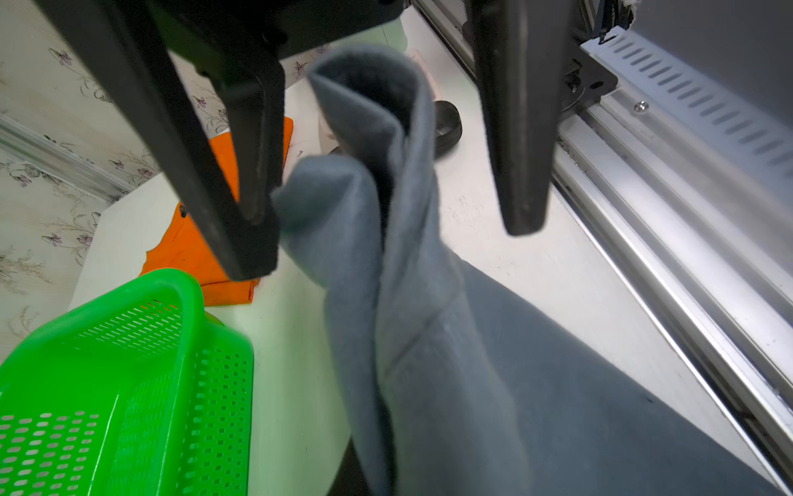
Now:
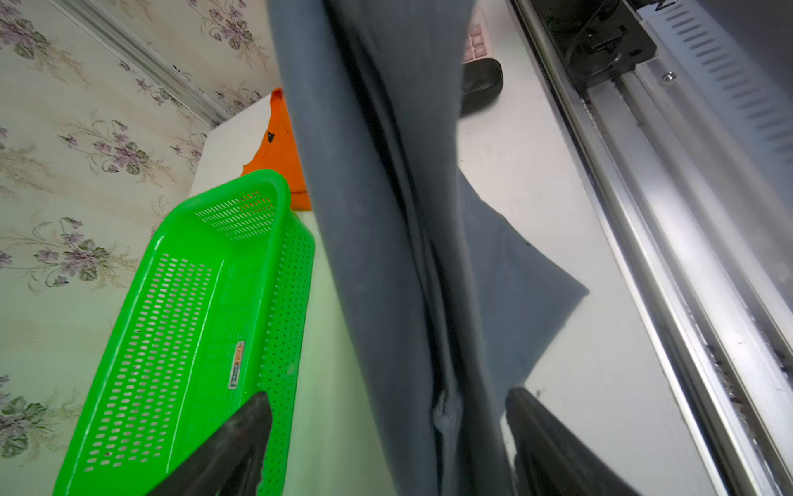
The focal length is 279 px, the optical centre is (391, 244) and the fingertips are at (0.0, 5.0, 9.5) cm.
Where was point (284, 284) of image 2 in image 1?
[208, 428]
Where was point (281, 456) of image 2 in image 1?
out of view
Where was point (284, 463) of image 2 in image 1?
out of view
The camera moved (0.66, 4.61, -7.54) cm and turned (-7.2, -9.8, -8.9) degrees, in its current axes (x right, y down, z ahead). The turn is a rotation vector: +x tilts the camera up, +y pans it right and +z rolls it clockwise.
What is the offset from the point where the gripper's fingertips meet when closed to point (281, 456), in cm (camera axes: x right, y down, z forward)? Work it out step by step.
In image 1: out of view, so can't triangulate
Estimated depth: about 27.6 cm
Right of the camera: about -10.9 cm
Down from the camera: about 19.7 cm
From the fingertips = (right, down, depth) - fingertips = (-10.9, 19.7, 27.6) - (0.0, 5.0, 9.5) = (-10.9, 14.7, 18.1) cm
Between the fingers? no
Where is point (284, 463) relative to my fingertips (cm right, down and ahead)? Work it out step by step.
In image 1: out of view, so can't triangulate
Estimated depth: about 27.9 cm
Right of the camera: about -10.7 cm
Down from the camera: about 20.5 cm
From the fingertips = (right, down, depth) - fingertips = (-10.7, 20.5, 27.9) - (0.0, 5.0, 9.5) = (-10.7, 15.5, 18.4) cm
Between the fingers? no
